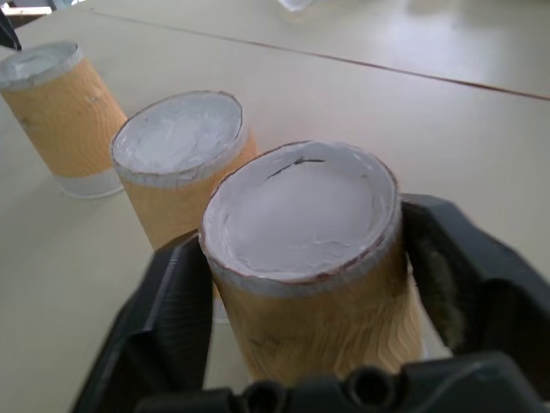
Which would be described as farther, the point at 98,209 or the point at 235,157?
the point at 98,209

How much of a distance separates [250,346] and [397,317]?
1.52 inches

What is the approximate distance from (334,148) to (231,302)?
0.05 m

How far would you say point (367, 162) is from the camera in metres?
0.09

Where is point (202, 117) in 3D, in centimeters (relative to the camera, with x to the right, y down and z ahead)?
(-2.6, -3.4, 12.9)

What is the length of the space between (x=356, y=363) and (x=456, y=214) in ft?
0.14

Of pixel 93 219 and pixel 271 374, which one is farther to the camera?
pixel 93 219

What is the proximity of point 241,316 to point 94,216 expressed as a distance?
0.547ft

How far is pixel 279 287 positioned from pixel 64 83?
0.19 metres

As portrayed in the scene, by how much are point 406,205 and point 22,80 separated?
0.21m

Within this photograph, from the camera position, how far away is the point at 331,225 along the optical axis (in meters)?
0.08

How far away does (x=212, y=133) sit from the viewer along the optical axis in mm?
122

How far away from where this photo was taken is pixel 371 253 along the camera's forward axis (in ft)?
0.23

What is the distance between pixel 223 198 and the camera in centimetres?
9.7

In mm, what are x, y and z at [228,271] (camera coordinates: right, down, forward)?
(-9, 15, 75)

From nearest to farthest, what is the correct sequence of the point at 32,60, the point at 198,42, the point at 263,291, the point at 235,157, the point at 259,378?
the point at 263,291 < the point at 259,378 < the point at 235,157 < the point at 32,60 < the point at 198,42

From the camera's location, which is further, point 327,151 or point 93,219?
point 93,219

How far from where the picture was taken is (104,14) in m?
0.51

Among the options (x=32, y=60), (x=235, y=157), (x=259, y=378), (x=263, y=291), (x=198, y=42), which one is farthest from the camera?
(x=198, y=42)

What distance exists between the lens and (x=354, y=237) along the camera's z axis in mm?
75

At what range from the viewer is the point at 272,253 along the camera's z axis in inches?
3.12

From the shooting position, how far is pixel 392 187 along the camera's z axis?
0.09 m

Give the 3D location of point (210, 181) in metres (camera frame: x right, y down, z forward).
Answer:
(-0.020, -0.008, 0.115)
